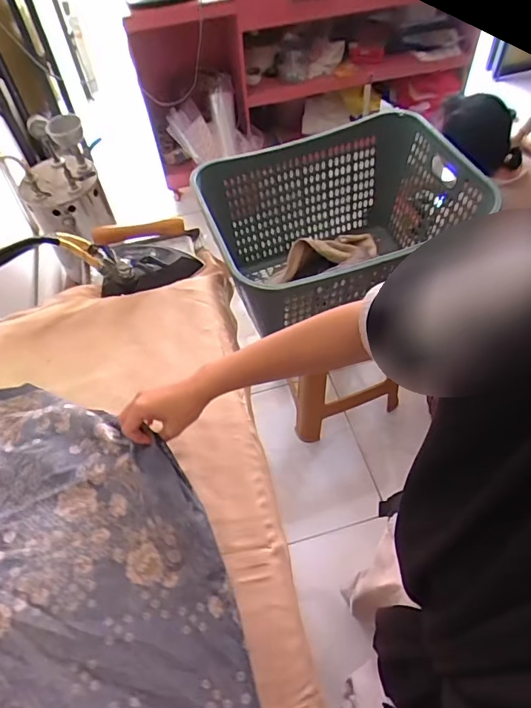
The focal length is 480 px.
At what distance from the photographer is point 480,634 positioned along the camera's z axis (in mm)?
271

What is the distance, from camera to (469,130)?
4.189 feet

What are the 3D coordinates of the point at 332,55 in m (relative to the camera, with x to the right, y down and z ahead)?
(0.260, -1.157, 1.851)

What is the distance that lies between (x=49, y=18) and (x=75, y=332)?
7.444ft

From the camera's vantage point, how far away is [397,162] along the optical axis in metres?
1.241

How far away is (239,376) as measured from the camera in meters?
0.558

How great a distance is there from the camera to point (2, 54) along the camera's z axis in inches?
85.23

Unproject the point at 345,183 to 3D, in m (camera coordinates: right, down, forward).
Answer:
(0.209, -0.441, 1.238)

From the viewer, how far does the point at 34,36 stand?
2121 mm

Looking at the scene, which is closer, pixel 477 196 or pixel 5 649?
pixel 5 649

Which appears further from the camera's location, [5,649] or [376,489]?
[376,489]

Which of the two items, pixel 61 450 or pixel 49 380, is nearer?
pixel 61 450

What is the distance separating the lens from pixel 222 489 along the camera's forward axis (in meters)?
0.658

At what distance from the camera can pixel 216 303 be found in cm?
86.1

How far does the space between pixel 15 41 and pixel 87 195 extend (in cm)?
110.8

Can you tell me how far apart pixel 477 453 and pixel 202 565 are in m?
0.366

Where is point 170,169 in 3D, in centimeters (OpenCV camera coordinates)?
(-45.4, -87.8, 227.5)

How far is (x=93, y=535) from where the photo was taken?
564 mm

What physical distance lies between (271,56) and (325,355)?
1.680 metres

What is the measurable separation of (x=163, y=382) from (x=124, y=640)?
0.382 meters

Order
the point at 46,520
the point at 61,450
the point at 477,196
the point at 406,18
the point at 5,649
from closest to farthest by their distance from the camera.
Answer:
the point at 5,649, the point at 46,520, the point at 61,450, the point at 477,196, the point at 406,18

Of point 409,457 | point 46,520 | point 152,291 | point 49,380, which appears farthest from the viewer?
point 409,457

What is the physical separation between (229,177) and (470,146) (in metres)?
0.688
